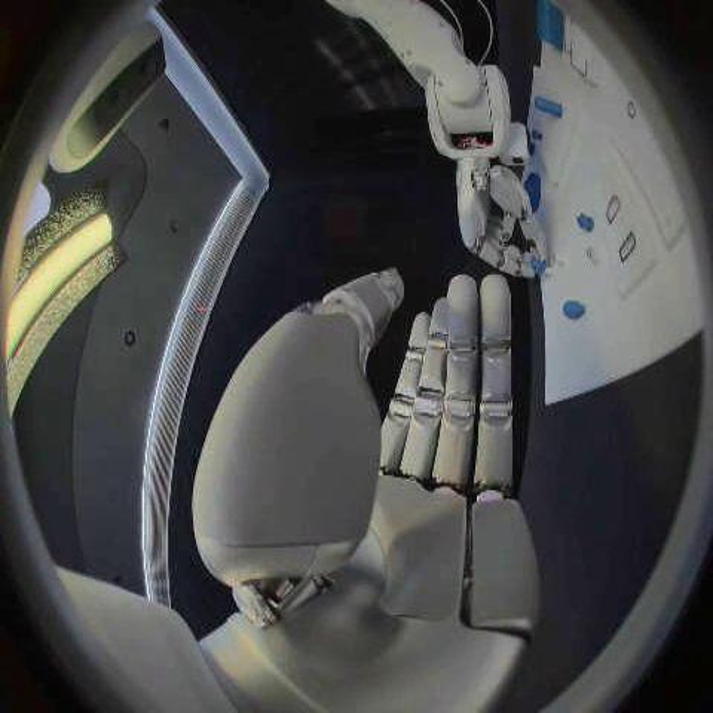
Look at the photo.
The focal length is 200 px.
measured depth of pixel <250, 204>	1182 mm
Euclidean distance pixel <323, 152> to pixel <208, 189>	810 mm
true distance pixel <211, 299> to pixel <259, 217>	528 mm
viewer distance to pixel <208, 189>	954 mm
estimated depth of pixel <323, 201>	921 mm
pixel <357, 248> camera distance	761 mm
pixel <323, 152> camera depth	1067 mm
